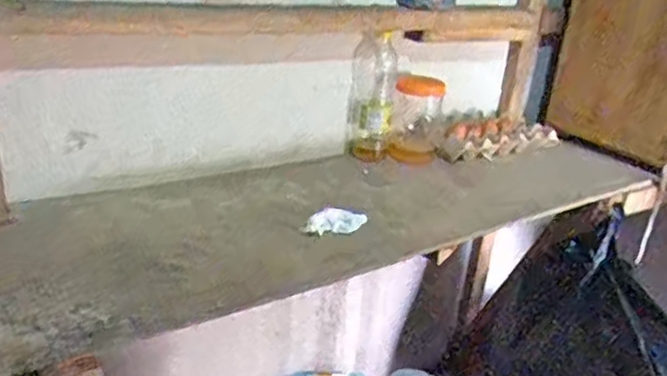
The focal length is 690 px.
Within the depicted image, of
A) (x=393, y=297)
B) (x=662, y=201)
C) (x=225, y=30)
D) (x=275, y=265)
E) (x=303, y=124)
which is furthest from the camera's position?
(x=393, y=297)

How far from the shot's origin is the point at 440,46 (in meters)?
1.437

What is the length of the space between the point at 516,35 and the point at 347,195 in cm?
61.7

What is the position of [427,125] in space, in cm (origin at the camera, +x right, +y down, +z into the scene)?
(19.9, -13.2, 145.7)

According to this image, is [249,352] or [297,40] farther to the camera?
[249,352]

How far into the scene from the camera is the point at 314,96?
132.9 cm

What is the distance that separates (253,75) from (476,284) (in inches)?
37.07

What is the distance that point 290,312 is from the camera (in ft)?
5.015

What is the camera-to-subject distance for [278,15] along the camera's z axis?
119.7 centimetres

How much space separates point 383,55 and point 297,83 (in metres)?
0.211

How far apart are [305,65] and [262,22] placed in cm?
12.9

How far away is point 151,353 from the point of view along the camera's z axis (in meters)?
1.358

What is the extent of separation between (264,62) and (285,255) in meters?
0.363

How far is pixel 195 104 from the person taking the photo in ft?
3.991

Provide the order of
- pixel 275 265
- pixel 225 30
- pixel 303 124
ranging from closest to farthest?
pixel 275 265, pixel 225 30, pixel 303 124

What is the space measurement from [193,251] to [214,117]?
318 millimetres

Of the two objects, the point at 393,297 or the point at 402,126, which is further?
the point at 393,297

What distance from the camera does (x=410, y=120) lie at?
1397 mm

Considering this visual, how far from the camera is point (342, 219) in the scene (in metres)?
1.092

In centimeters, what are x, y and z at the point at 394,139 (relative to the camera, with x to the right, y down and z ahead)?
(12.2, -9.8, 137.4)

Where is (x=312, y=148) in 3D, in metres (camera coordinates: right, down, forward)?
(-0.042, -0.079, 1.369)

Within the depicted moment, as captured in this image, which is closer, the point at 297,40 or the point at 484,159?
the point at 297,40

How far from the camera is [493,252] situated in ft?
5.786
